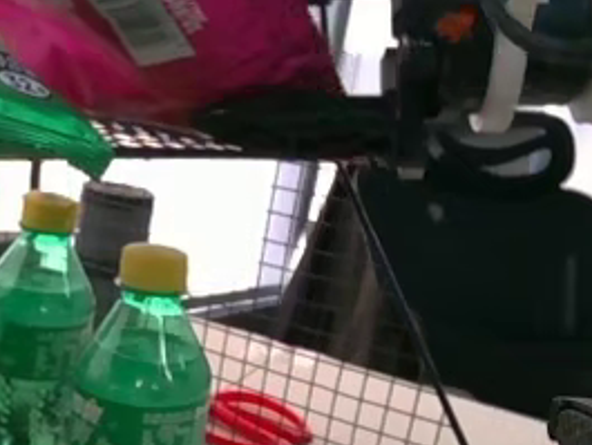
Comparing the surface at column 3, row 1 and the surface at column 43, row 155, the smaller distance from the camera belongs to the surface at column 43, row 155.
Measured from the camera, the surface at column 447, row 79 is 337 mm away.
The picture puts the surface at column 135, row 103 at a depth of 341 mm.
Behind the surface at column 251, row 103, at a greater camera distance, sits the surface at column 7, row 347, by 86 mm.
